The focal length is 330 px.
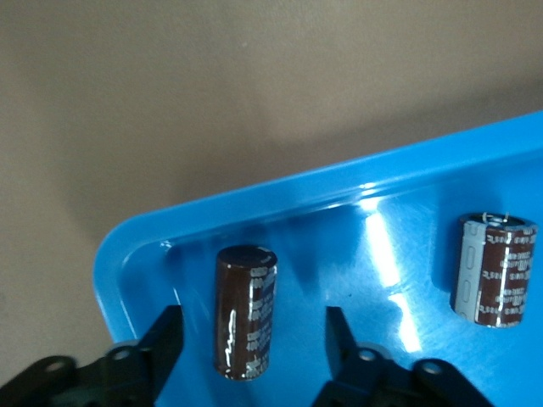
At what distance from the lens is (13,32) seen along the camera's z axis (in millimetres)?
162

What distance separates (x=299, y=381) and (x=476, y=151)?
6.02 inches

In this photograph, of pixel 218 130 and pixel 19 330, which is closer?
pixel 218 130

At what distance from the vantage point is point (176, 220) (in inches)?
5.68

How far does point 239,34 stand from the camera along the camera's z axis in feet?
0.507

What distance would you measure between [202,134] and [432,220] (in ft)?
0.404

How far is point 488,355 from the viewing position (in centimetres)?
17.8

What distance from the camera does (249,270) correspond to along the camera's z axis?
5.82 inches

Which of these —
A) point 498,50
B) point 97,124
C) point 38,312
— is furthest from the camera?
point 38,312

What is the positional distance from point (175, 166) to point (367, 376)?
0.129 metres

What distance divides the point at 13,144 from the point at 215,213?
0.125 metres

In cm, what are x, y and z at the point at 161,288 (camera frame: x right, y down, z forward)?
(-6.1, 4.4, 17.8)

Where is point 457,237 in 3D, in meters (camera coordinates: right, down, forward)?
(0.092, 0.015, 0.165)

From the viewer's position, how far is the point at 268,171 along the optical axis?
16.8 cm

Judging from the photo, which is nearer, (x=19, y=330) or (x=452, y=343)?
(x=452, y=343)

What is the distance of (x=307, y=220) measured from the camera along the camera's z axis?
0.169m

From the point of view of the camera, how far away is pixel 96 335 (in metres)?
0.198

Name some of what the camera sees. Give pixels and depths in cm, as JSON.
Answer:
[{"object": "brown capacitor", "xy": [247, 313], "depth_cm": 15.4}]
